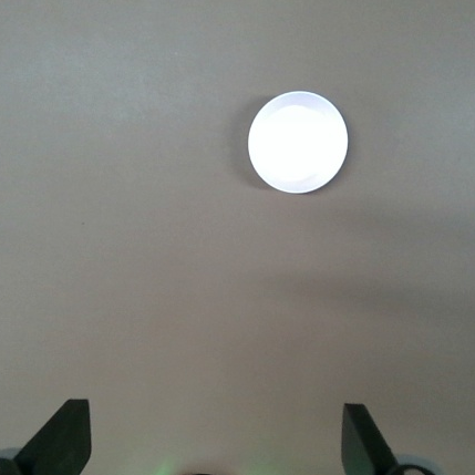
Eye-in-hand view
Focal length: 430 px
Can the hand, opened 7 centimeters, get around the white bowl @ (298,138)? no
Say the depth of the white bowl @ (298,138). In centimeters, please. 55.4 centimeters
